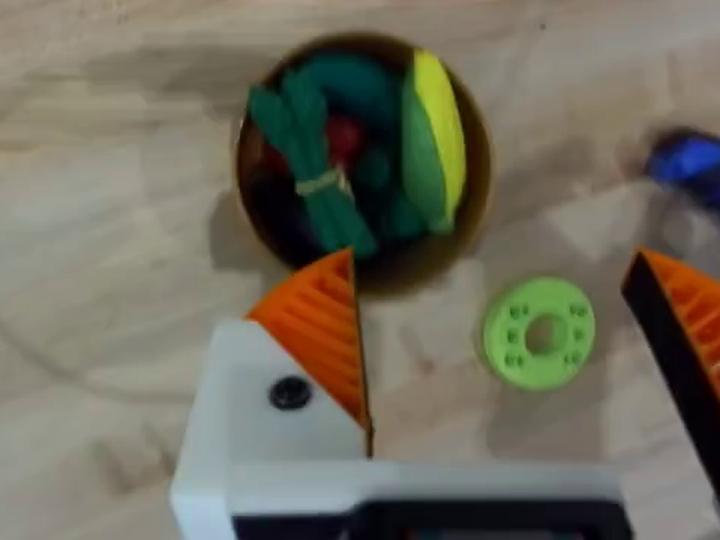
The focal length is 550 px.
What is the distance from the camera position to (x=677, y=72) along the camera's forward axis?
1.456 ft

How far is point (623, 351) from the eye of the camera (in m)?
0.448

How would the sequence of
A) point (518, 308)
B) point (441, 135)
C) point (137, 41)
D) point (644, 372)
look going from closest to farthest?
point (441, 135), point (137, 41), point (518, 308), point (644, 372)

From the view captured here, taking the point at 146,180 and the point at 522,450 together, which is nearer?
the point at 146,180

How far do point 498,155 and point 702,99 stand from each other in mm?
193

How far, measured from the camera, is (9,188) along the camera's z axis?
13.03 inches

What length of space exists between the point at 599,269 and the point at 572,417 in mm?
122

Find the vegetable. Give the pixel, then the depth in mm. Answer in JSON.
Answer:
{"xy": [434, 134], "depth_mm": 274}

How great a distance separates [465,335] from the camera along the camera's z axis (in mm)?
412

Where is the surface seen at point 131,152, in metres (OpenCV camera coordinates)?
(-0.144, -0.074, 0.346)

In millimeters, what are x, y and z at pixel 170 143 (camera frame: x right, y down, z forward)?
(-122, -81, 351)

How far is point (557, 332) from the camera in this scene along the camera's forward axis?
420 mm

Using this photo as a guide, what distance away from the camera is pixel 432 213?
304 millimetres

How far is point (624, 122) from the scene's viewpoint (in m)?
0.434

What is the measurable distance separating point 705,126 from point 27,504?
576 millimetres

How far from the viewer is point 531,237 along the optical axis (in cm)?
42.0

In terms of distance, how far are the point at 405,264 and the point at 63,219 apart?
21.3cm

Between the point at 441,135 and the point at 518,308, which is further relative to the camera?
the point at 518,308
